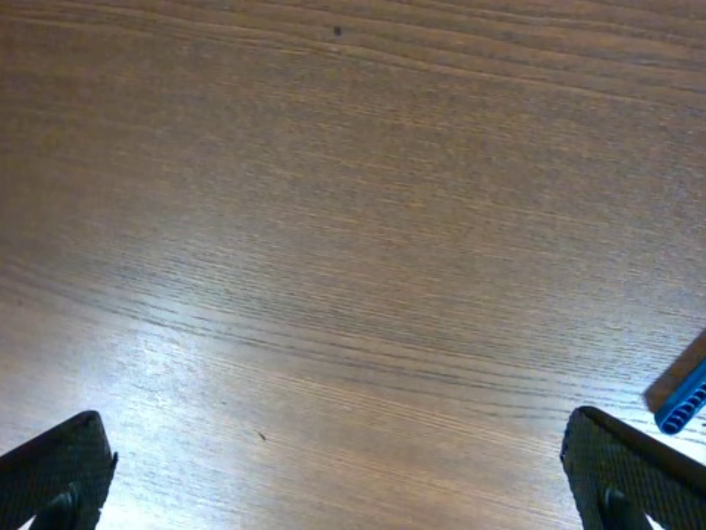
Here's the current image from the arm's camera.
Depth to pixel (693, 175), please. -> roughly 20.3 cm
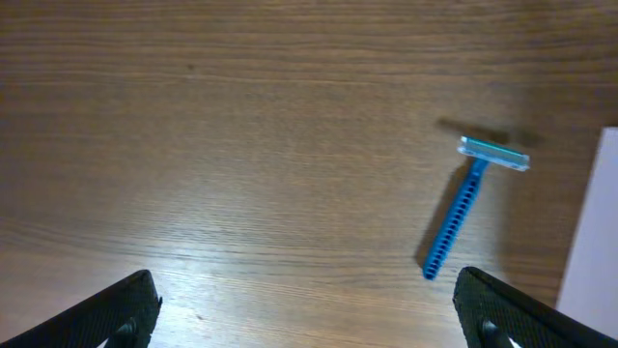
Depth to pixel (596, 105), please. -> roughly 19.9 cm
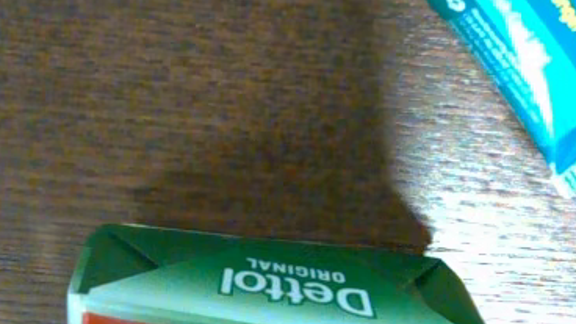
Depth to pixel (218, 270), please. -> roughly 6.8 cm
